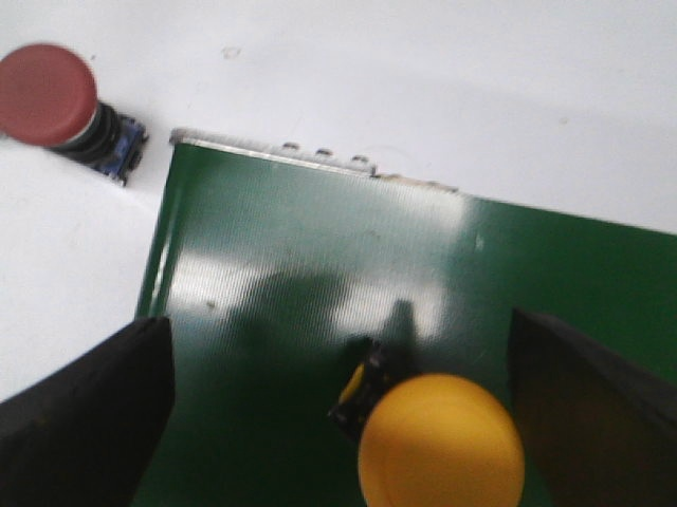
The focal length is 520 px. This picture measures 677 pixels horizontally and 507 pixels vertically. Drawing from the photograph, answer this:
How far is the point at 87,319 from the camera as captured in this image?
0.256 metres

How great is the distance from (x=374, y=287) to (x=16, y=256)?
18.4 cm

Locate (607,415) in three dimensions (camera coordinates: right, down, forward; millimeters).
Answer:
(41, 28, 79)

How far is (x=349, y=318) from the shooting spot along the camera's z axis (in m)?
0.193

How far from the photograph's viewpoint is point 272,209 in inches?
7.73

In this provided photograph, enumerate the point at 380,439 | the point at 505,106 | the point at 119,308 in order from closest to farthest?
1. the point at 380,439
2. the point at 119,308
3. the point at 505,106

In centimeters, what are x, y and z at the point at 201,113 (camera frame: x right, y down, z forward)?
(-7.2, -6.1, 27.3)

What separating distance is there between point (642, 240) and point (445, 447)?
0.456 feet

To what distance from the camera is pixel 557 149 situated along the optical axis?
28.0cm

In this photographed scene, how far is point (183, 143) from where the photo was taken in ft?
0.650

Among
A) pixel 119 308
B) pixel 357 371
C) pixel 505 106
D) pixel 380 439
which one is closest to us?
pixel 380 439

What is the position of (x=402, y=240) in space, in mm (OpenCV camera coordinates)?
(24, 4, 198)

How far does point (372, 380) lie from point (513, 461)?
2.88 inches

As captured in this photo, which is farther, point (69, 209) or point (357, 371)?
point (69, 209)

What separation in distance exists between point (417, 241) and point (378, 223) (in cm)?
1.6

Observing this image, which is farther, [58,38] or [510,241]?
[58,38]

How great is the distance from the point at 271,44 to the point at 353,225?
13.4 centimetres

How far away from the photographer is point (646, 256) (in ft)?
0.660

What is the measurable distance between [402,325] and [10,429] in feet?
0.473

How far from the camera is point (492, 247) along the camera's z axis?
0.653ft

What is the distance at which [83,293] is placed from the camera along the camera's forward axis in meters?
0.257

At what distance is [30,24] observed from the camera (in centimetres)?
27.3

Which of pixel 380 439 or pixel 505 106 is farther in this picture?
pixel 505 106
